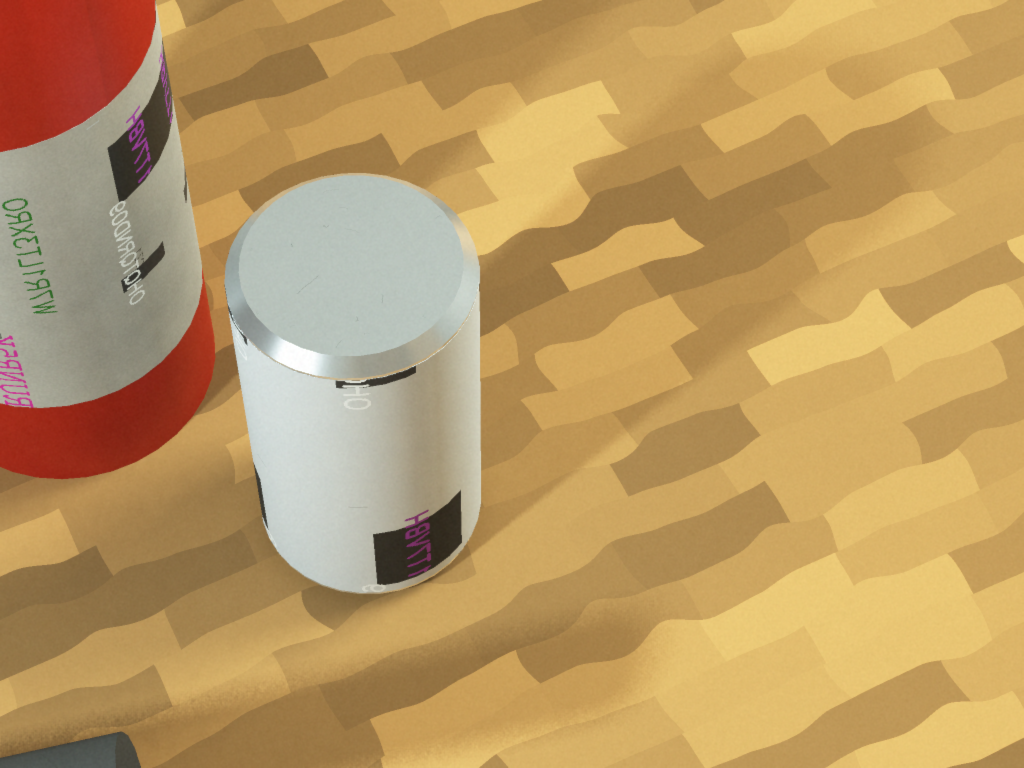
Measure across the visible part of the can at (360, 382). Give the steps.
True span ~ 6.4 cm
Endpoints: (241, 384), (479, 382)
Span in the image = sqrt((479 - 241)**2 + (384 - 382)**2) = 238 px
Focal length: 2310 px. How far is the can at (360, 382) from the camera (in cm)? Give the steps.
Distance from the camera = focal length * true span / span in the image = 2310 * 6.4 / 238 = 62.1 cm
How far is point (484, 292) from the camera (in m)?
0.741
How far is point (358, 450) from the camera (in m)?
0.610
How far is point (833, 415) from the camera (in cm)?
71.7
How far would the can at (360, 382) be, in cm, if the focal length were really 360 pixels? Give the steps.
Distance from the camera = focal length * true span / span in the image = 360 * 6.4 / 238 = 9.7 cm
